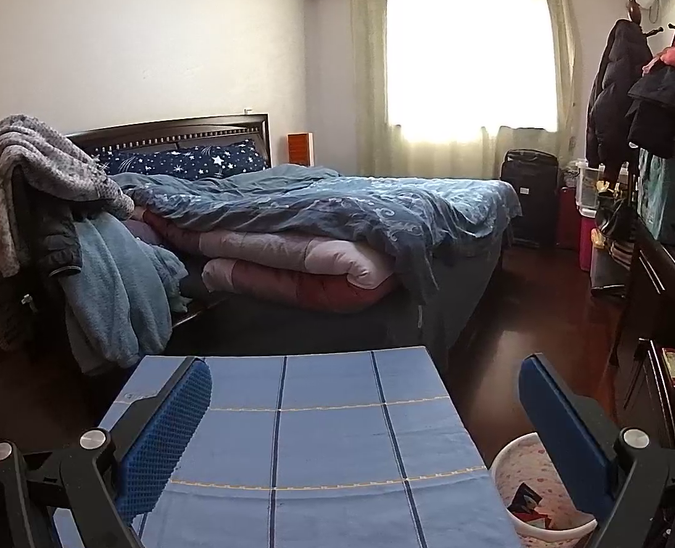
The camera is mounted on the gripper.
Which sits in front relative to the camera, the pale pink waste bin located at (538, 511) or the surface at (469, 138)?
the pale pink waste bin located at (538, 511)
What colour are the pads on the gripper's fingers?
The gripper's pads are blue.
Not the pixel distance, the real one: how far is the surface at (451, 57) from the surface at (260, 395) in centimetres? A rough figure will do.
314 cm
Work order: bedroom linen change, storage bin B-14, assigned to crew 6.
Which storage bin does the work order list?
The work order lists storage bin B-14.
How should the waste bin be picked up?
Grip the rim and keep it upright.
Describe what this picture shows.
A gripper is held over a blue checked cloth in a bedroom with an unmade bed, clothes piled to one side and a bright window at the back.
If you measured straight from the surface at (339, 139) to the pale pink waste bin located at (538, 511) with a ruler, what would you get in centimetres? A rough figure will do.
349 cm
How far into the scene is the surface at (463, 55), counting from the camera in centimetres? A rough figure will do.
267 cm
